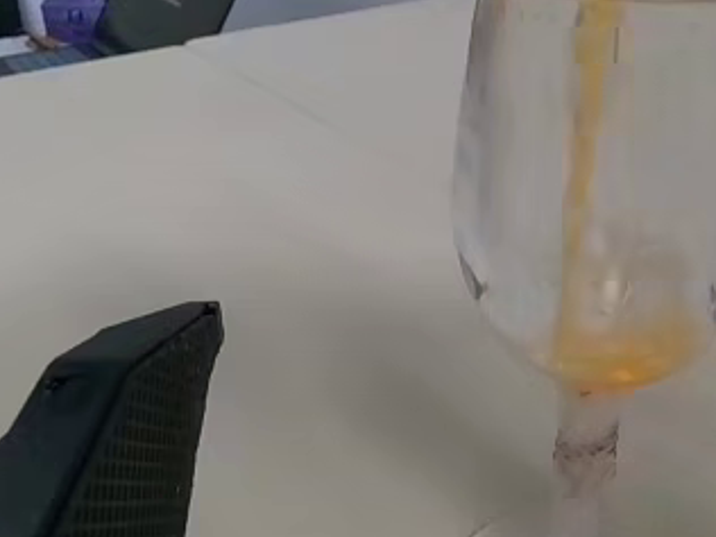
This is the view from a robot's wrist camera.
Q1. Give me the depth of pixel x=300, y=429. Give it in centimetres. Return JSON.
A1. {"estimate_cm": 31.7}

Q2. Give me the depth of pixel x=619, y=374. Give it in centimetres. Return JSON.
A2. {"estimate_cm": 20.3}

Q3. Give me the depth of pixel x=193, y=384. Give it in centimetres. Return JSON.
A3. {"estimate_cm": 9.7}

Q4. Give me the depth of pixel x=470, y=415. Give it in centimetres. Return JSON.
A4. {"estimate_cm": 32.0}

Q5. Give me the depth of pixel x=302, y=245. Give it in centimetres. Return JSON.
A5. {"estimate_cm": 43.6}

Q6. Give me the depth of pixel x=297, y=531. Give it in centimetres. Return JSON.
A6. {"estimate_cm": 27.5}

